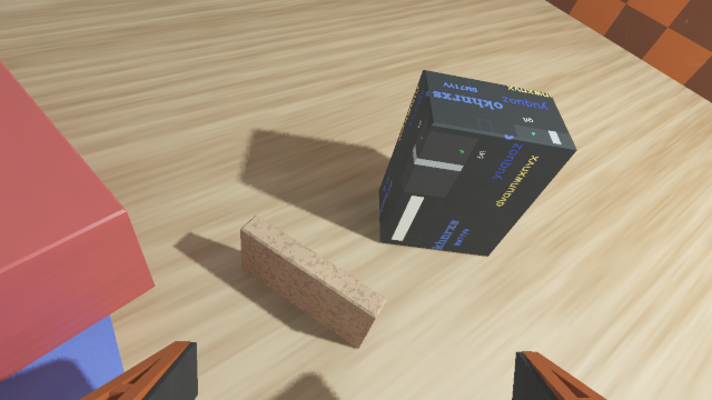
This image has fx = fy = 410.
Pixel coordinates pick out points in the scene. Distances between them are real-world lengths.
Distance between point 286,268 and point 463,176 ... 8 cm
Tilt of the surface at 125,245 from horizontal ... 90°
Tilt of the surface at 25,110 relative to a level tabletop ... 0°
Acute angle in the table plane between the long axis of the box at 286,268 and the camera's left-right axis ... 31°
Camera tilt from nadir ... 41°
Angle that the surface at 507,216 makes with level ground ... 90°
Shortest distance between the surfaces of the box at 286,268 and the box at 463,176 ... 4 cm
